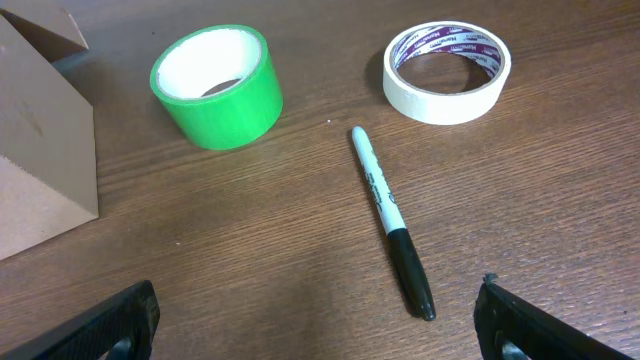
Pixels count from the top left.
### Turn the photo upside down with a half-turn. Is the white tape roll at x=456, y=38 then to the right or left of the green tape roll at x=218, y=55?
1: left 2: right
1: left

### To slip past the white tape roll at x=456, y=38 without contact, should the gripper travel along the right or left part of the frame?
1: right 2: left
2: left

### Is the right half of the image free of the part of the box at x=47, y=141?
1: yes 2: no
1: yes

